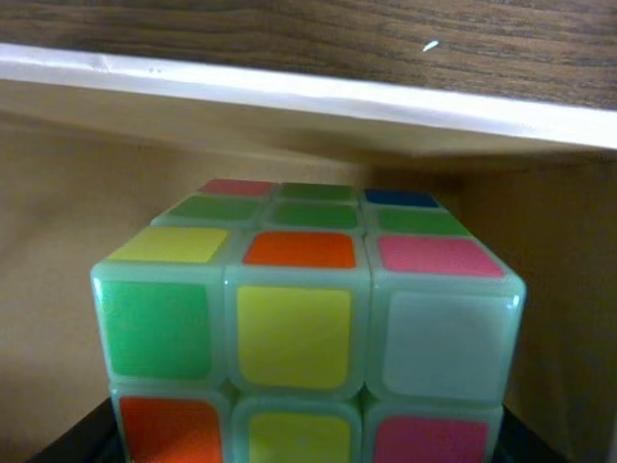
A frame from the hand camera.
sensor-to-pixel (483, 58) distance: 15 cm
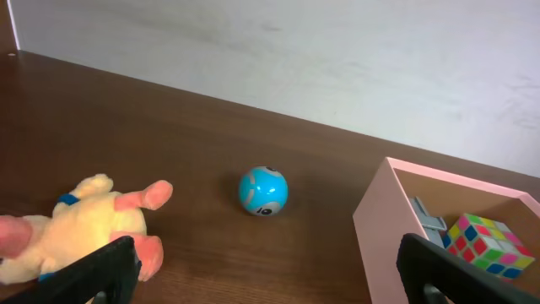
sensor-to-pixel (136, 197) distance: 22 cm
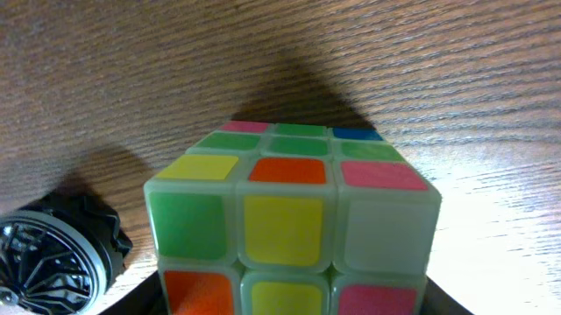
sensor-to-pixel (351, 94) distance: 10 cm
